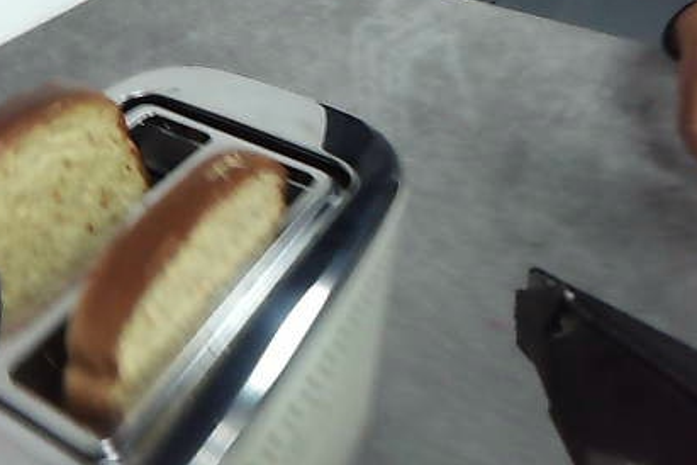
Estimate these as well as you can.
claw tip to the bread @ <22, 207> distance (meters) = 0.175
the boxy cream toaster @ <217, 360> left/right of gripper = left
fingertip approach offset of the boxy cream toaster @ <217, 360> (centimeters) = 9.3
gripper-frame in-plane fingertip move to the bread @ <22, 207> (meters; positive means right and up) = [-0.088, -0.050]
